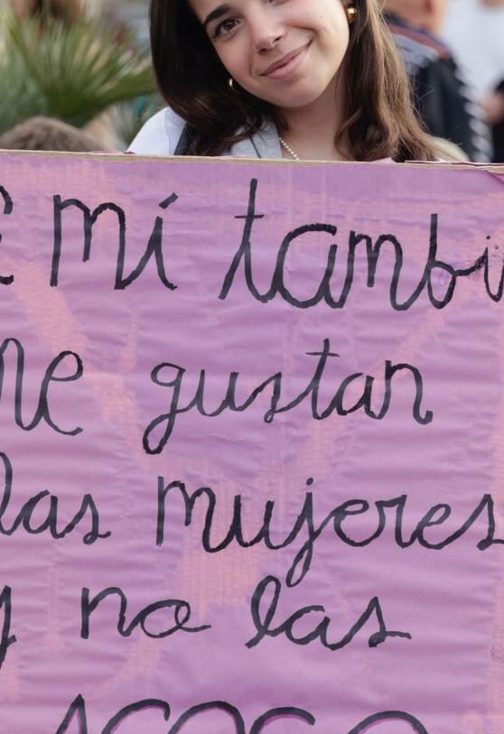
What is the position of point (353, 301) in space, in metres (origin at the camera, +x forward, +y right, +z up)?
(2.38, 0.11, 0.07)

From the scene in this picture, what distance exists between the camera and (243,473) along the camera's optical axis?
7.70ft

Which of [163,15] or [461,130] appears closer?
[163,15]

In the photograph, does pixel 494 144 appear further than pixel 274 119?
Yes

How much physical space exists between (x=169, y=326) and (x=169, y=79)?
1.22ft

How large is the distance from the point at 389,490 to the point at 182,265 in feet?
1.05

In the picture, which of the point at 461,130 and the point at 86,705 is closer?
the point at 86,705

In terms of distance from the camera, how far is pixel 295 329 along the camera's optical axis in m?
2.37

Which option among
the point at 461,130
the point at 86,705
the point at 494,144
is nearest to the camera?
the point at 86,705

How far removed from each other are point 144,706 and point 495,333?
0.54 m

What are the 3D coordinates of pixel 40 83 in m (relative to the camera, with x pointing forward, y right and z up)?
(4.39, -0.41, 0.55)

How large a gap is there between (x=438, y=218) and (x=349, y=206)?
9 cm

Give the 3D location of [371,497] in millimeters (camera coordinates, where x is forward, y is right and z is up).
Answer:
(2360, 125, -136)

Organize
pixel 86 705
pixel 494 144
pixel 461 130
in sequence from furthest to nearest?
pixel 494 144
pixel 461 130
pixel 86 705

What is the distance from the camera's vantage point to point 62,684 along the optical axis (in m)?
2.34

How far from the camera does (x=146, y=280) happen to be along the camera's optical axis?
2.37 m

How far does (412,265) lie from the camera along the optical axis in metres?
2.38

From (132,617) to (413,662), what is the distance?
0.30 metres

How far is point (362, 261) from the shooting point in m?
2.37

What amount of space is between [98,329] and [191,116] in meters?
0.34

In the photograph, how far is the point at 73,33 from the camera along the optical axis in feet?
14.7

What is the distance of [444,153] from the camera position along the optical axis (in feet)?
8.98

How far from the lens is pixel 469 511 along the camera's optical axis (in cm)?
236
